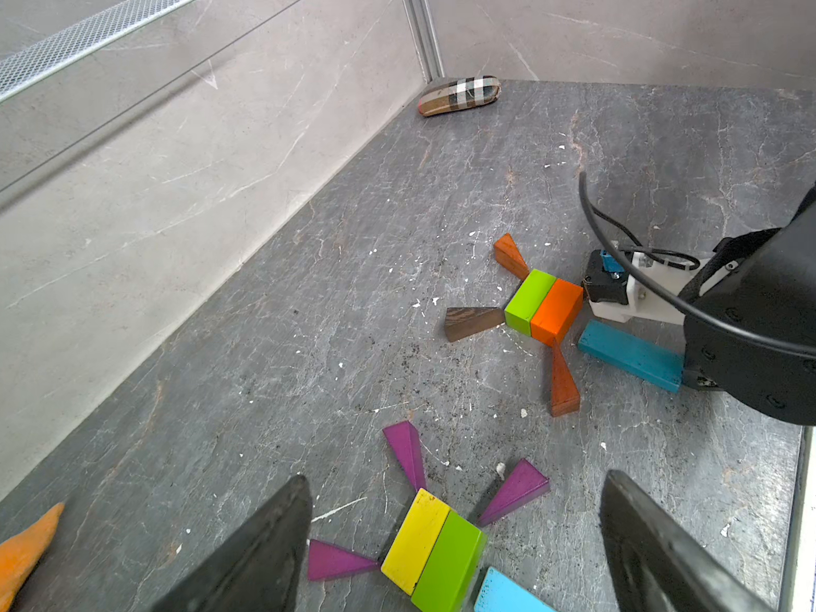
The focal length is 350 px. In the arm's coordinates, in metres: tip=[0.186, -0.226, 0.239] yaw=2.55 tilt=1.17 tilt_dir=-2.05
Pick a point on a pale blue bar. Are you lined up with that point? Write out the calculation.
Pale blue bar: pixel (514, 604)
Going straight down, the gripper lands at: (532, 566)
Offset right in the image ≈ -0.014 m
Offset up in the image ≈ -0.020 m
Image right, in the arm's axes = (cos(yaw), sin(yaw)) = (cos(2.55), sin(2.55)) = (-0.830, 0.558)
Image up, in the arm's axes = (-sin(yaw), cos(yaw)) = (-0.558, -0.830)
Move = offset right × image right + offset up × image up = -0.014 × (-0.830, 0.558) + (-0.020) × (-0.558, -0.830) = (0.023, 0.009) m
New position = tip + move = (0.186, -0.226) + (0.023, 0.009) = (0.209, -0.217) m
Distance to move = √(0.023² + 0.009²) = 0.025 m
Lined up (within 0.02 m)? 0.025 ≥ 0.02, so no
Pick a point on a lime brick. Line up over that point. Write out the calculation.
Lime brick: pixel (530, 298)
Going straight down, the gripper lands at: (532, 566)
Offset right in the image ≈ 0.031 m
Offset up in the image ≈ 0.211 m
Image right, in the arm's axes = (cos(yaw), sin(yaw)) = (cos(2.55), sin(2.55)) = (-0.830, 0.558)
Image up, in the arm's axes = (-sin(yaw), cos(yaw)) = (-0.558, -0.830)
Move = offset right × image right + offset up × image up = 0.031 × (-0.830, 0.558) + 0.211 × (-0.558, -0.830) = (-0.143, -0.158) m
New position = tip + move = (0.186, -0.226) + (-0.143, -0.158) = (0.043, -0.384) m
Distance to move = √((-0.143)² + (-0.158)²) = 0.213 m
Lined up before the move (within 0.02 m)? 0.213 ≥ 0.02, so no
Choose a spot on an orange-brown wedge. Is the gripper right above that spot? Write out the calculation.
Orange-brown wedge: pixel (562, 384)
Going straight down, the gripper lands at: (532, 566)
Offset right in the image ≈ 0.046 m
Offset up in the image ≈ 0.119 m
Image right, in the arm's axes = (cos(yaw), sin(yaw)) = (cos(2.55), sin(2.55)) = (-0.830, 0.558)
Image up, in the arm's axes = (-sin(yaw), cos(yaw)) = (-0.558, -0.830)
Move = offset right × image right + offset up × image up = 0.046 × (-0.830, 0.558) + 0.119 × (-0.558, -0.830) = (-0.105, -0.073) m
New position = tip + move = (0.186, -0.226) + (-0.105, -0.073) = (0.081, -0.299) m
Distance to move = √((-0.105)² + (-0.073)²) = 0.128 m
Lined up (within 0.02 m)? 0.128 ≥ 0.02, so no
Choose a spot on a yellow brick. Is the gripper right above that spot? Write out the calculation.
Yellow brick: pixel (416, 542)
Going straight down, the gripper lands at: (532, 566)
Offset right in the image ≈ -0.083 m
Offset up in the image ≈ 0.014 m
Image right, in the arm's axes = (cos(yaw), sin(yaw)) = (cos(2.55), sin(2.55)) = (-0.830, 0.558)
Image up, in the arm's axes = (-sin(yaw), cos(yaw)) = (-0.558, -0.830)
Move = offset right × image right + offset up × image up = -0.083 × (-0.830, 0.558) + 0.014 × (-0.558, -0.830) = (0.061, -0.058) m
New position = tip + move = (0.186, -0.226) + (0.061, -0.058) = (0.247, -0.284) m
Distance to move = √(0.061² + (-0.058)²) = 0.084 m
Lined up (within 0.02 m)? 0.084 ≥ 0.02, so no
